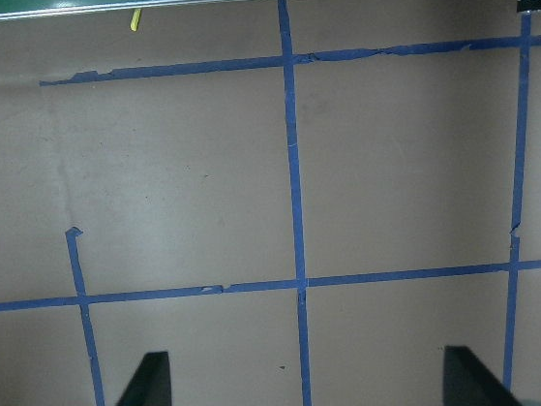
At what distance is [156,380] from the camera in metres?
0.129

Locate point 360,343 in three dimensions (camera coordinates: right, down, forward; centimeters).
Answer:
(10.5, 16.4, 52.6)

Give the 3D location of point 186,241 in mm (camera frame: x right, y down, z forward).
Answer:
(-92, 42, 492)

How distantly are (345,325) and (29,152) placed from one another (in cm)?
39.2

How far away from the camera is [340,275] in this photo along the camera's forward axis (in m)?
0.504

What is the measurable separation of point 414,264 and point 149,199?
0.301 metres

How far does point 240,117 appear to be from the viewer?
0.460 m

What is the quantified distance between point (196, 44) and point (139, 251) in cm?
22.8

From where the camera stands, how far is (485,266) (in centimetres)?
50.5

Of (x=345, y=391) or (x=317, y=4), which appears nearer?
(x=317, y=4)

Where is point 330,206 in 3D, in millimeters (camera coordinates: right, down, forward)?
(65, 4, 485)

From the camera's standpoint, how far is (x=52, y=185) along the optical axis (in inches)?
18.68

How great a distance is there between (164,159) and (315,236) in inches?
7.21

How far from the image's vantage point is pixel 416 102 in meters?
0.458

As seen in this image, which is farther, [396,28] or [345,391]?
[345,391]

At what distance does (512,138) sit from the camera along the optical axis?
46.9cm

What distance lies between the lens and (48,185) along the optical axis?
1.557 ft

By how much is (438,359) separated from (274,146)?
1.051 ft

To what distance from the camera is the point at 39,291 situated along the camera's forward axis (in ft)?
1.654

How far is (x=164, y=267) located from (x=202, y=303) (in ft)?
0.198
